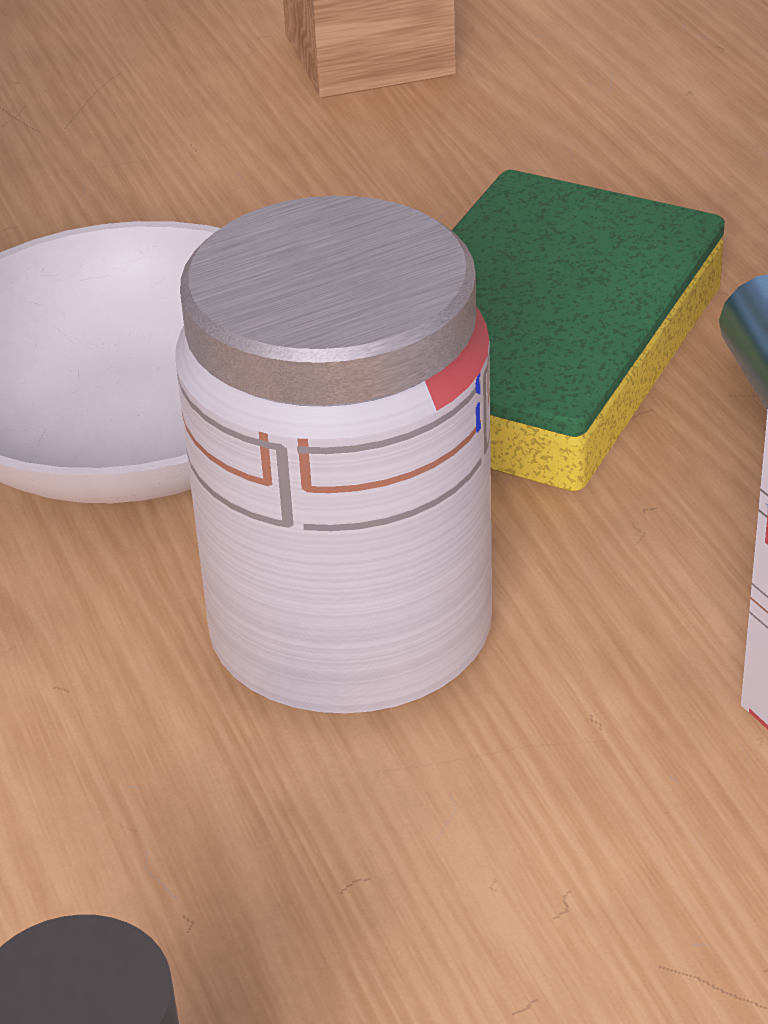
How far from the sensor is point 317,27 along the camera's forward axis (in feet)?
2.42

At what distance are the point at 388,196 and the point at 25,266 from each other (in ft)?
0.43

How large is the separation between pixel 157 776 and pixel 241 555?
0.06 meters

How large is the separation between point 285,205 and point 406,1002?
18.0 centimetres

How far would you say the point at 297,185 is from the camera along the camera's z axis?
712mm

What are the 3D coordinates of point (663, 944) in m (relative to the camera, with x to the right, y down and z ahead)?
(0.060, 0.093, 0.464)

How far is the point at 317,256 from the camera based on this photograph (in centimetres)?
48.0

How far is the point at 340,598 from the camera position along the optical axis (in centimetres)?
49.0

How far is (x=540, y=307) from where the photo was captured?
0.61m

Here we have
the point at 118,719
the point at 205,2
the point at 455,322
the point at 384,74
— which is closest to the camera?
the point at 455,322

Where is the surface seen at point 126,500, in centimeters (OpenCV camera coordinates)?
(-6.7, -0.3, 56.5)

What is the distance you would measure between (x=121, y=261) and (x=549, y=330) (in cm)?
13.2

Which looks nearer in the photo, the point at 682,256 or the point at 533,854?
the point at 533,854

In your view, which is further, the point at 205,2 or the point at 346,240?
the point at 205,2

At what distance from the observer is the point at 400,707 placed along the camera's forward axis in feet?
1.72

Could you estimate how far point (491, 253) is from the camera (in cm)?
62.9

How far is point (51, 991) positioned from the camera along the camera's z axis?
0.32 m
